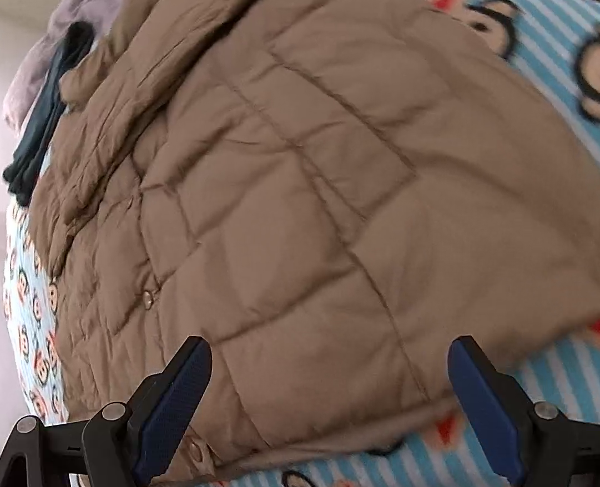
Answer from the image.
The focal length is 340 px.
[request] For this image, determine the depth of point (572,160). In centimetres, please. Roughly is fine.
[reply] Close to 12 centimetres.
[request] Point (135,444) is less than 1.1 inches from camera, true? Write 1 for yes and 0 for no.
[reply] 0
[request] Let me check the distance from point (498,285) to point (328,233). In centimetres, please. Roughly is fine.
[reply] That's roughly 9 centimetres.
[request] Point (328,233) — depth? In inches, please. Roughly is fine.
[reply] Approximately 7 inches.
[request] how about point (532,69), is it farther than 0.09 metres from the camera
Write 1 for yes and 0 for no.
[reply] 1
